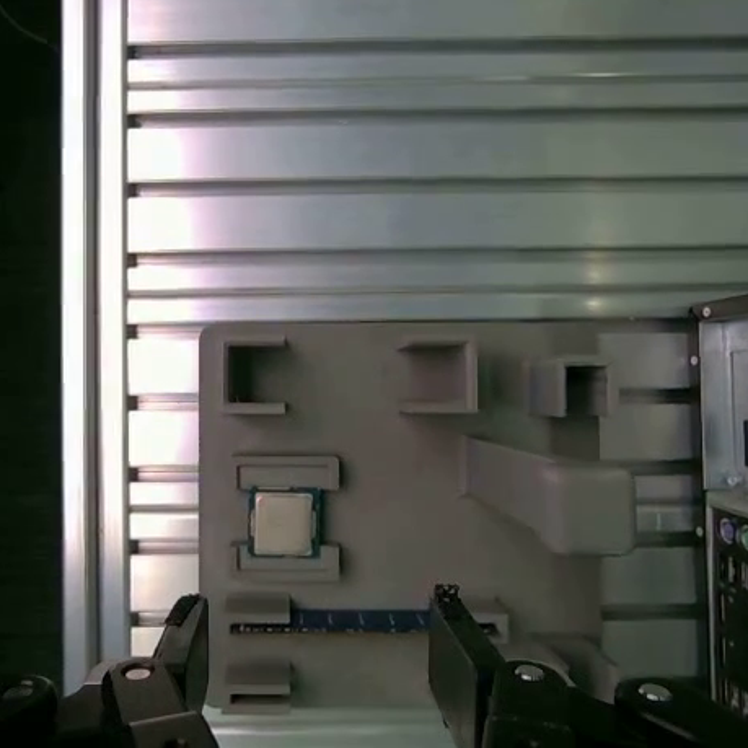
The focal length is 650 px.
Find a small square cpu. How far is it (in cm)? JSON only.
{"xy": [284, 515], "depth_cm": 33.6}
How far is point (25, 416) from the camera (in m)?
1.205
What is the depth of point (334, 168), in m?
0.362
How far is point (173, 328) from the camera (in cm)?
36.3
